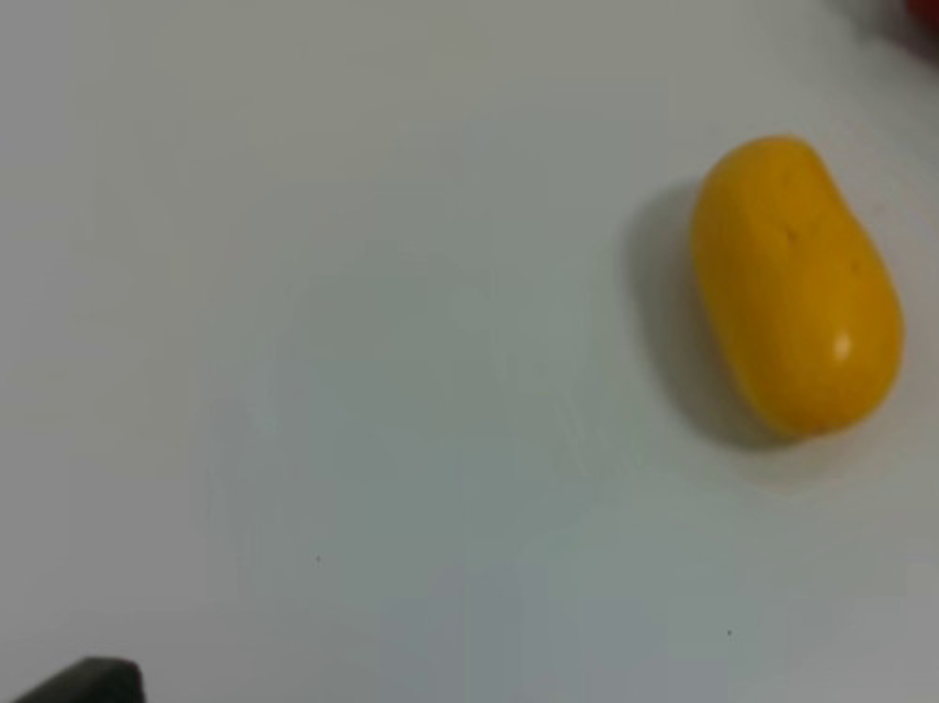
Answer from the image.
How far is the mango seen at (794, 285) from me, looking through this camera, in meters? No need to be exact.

Approximately 0.36 m.

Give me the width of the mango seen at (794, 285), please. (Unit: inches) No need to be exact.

Somewhere near 2 in.

